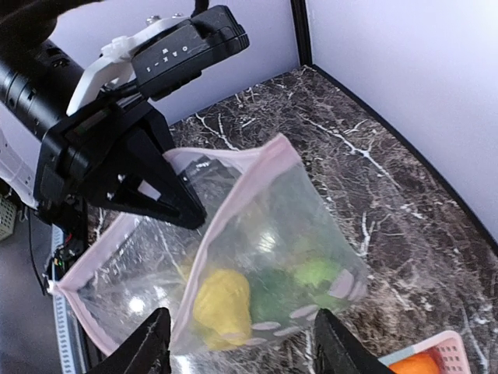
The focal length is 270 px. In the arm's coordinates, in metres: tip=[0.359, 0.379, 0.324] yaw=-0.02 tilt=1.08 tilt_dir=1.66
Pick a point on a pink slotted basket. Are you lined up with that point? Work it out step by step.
Pink slotted basket: pixel (445, 346)
Where the gripper would land if lowered straight down: (288, 343)
Offset right in the image ~ 0.213 m
Offset up in the image ~ -0.046 m
Image right, in the arm's axes = (cos(yaw), sin(yaw)) = (cos(-0.02), sin(-0.02)) = (1.000, -0.020)
Image up, in the arm's axes = (-sin(yaw), cos(yaw)) = (0.020, 1.000)
Move = offset right * image right + offset up * image up = 0.213 * (1.000, -0.020) + (-0.046) * (0.020, 1.000) = (0.212, -0.050) m
New position = tip + move = (0.359, 0.379) + (0.212, -0.050) = (0.571, 0.329) m
Distance to move = sqrt(0.212**2 + (-0.050)**2) = 0.218 m
Lined up (within 0.02 m)? 0.218 >= 0.02, so no
